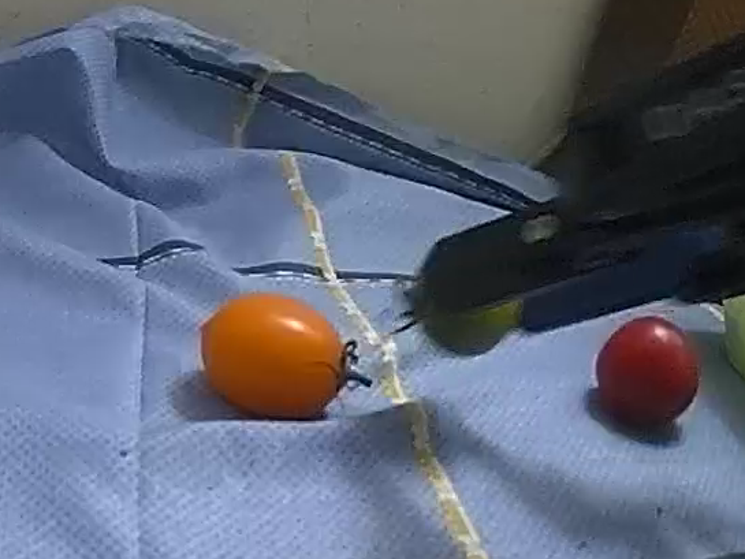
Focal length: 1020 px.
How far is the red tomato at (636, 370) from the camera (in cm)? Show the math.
Actual span ≈ 3.0 cm
Edges: (603, 346), (687, 409)
Span in pixels = sqrt((687 - 603)^2 + (409 - 346)^2) = 105 px
Depth = focal length * actual span / span in pixels = 1020 * 3.0 / 105 = 29.1 cm
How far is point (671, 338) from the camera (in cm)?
28.8
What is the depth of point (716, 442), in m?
0.294
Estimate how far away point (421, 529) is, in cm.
22.3
